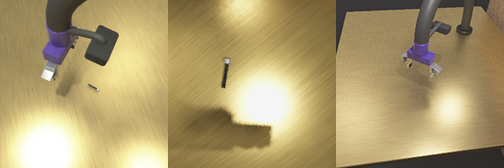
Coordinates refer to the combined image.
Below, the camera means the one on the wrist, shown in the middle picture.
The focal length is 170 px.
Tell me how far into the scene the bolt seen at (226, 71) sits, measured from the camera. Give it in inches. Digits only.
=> 7.5
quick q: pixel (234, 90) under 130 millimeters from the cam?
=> No
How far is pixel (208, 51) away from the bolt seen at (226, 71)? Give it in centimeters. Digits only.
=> 3.3
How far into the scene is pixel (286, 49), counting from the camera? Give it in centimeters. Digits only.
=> 20.2
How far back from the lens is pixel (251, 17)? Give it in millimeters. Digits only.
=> 195
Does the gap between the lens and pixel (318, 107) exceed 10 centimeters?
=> Yes
